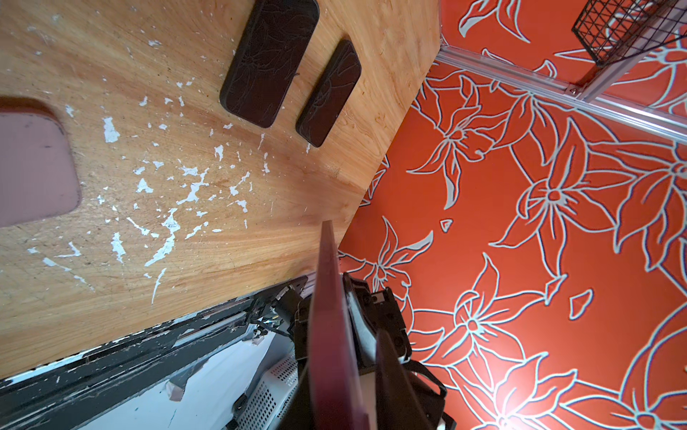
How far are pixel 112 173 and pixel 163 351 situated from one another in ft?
0.94

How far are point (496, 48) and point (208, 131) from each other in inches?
29.49

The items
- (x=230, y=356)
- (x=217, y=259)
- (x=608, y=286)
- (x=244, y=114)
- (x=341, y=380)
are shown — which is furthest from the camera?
(x=608, y=286)

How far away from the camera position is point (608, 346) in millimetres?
594

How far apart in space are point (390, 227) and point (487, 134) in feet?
1.28

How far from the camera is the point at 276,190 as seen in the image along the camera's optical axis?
1.303 feet

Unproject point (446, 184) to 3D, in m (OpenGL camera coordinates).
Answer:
(0.306, 0.065, -0.756)

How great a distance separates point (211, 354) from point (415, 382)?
0.54 metres

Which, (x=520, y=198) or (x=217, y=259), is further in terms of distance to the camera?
(x=520, y=198)

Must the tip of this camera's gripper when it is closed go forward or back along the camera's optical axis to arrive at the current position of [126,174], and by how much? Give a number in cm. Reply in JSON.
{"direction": "forward", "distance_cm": 12.2}

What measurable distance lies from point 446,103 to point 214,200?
2.397ft

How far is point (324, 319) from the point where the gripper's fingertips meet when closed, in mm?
25

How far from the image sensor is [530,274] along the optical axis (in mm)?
662

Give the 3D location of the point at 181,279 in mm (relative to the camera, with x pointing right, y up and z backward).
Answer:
(-224, -91, -323)

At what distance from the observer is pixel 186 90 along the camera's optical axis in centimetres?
22.4

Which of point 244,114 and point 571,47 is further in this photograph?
point 571,47

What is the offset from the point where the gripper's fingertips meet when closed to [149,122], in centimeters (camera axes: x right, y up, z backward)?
(-17.5, 12.1, -11.8)

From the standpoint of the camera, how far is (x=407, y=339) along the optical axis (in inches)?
8.72

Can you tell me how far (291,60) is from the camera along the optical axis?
29.0 centimetres

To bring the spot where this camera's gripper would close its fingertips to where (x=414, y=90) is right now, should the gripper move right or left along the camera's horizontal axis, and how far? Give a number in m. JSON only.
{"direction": "right", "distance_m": 0.189}

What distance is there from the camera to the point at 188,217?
0.29 meters

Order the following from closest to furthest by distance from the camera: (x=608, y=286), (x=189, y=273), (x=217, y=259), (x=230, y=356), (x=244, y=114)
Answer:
(x=244, y=114) < (x=189, y=273) < (x=217, y=259) < (x=230, y=356) < (x=608, y=286)

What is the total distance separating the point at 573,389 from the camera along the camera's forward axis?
2.021 feet

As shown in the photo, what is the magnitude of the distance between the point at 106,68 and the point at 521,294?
879 millimetres

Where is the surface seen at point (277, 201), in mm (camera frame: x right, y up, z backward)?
(-123, 9, -414)

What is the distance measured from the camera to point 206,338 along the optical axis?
16.79 inches

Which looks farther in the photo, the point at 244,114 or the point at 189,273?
the point at 189,273
